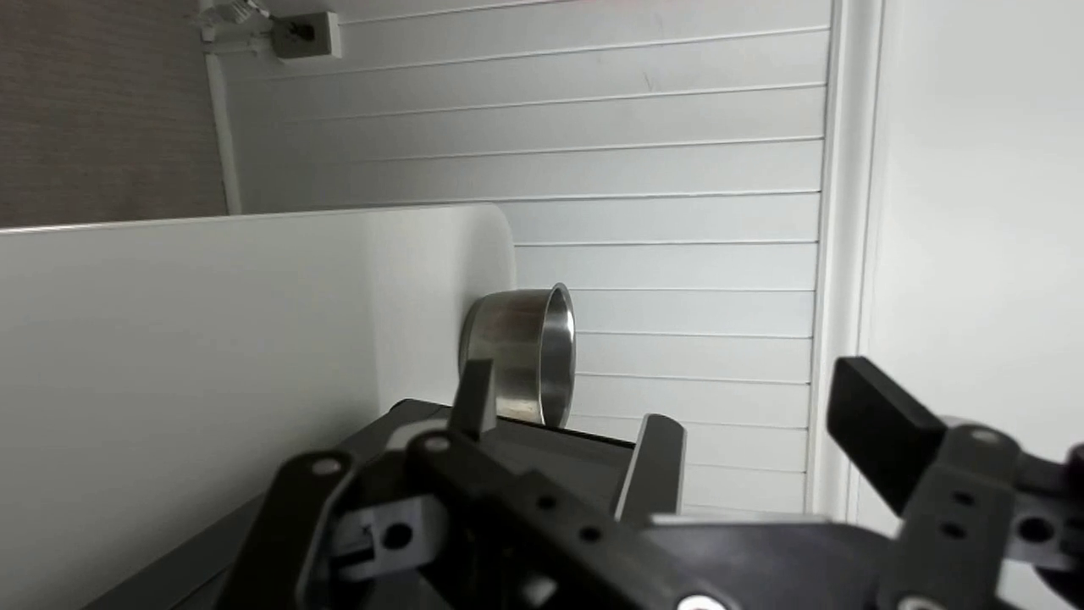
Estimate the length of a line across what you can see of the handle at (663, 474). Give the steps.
Physical span ~ 2.5 cm
Edges: (629, 464), (683, 480)
Apparent span = sqrt((683 - 629)**2 + (480 - 464)**2) = 56 px
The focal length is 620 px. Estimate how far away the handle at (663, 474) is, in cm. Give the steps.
Distance = focal length * physical span / apparent span = 620 * 2.5 / 56 = 27.7 cm
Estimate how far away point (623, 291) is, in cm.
113.0
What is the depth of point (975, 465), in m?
0.107
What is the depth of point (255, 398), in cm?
31.6
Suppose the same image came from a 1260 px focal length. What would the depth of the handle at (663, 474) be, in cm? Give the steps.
Distance = focal length * physical span / apparent span = 1260 * 2.5 / 56 = 56.2 cm
